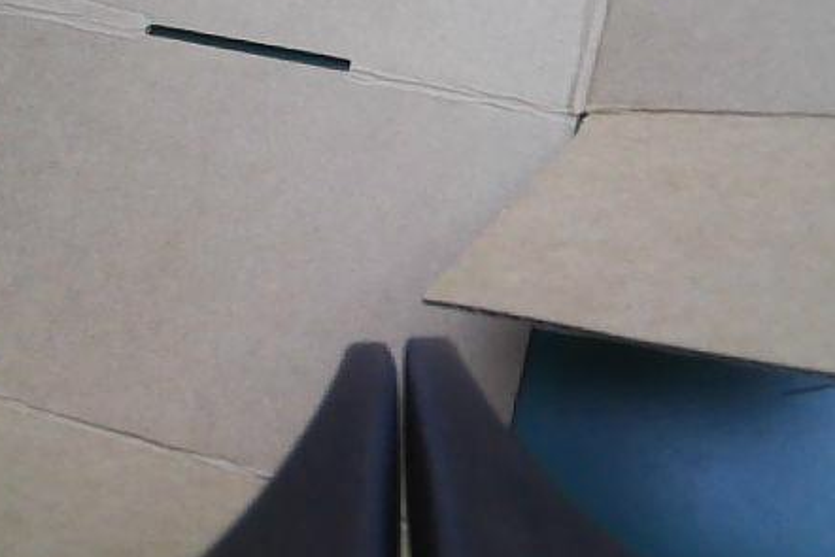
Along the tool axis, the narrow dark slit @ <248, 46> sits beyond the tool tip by 0.134 meters.
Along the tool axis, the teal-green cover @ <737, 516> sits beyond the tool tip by 0.049 meters.
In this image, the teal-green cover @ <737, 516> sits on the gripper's right.
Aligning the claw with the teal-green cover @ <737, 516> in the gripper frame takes 0.068 meters right and 0.060 meters down.
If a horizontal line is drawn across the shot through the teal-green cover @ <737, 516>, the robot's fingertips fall above it.
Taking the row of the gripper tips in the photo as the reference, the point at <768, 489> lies below it.
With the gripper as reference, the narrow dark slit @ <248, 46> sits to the left.
